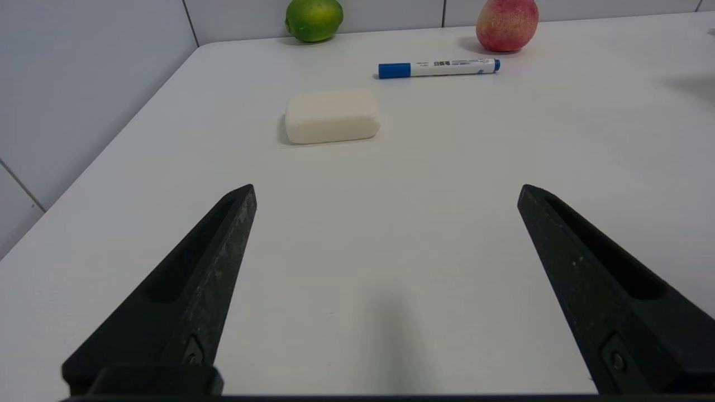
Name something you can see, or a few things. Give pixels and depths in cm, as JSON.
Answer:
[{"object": "peach", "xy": [507, 24], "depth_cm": 44.5}]

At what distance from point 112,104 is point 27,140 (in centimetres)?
11.8

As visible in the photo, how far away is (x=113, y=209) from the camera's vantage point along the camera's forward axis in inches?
11.04

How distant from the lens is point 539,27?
56.1 centimetres

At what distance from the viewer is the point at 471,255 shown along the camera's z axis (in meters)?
0.223

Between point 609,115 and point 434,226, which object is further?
point 609,115

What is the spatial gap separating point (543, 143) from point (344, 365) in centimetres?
25.3

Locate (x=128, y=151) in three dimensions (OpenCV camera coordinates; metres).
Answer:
(-0.221, -0.051, 0.346)

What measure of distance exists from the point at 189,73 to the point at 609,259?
1.760 ft

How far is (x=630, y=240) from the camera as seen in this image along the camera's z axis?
0.225 metres

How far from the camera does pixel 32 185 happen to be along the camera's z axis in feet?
0.921

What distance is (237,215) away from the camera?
0.344ft

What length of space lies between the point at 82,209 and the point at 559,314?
0.343 m

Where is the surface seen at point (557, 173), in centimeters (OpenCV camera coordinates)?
(15.7, -2.3, 28.0)

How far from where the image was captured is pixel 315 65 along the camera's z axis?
48.8 centimetres

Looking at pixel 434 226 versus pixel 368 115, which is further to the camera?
pixel 368 115

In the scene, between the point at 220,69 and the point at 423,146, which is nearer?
the point at 423,146

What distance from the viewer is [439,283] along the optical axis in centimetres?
20.9
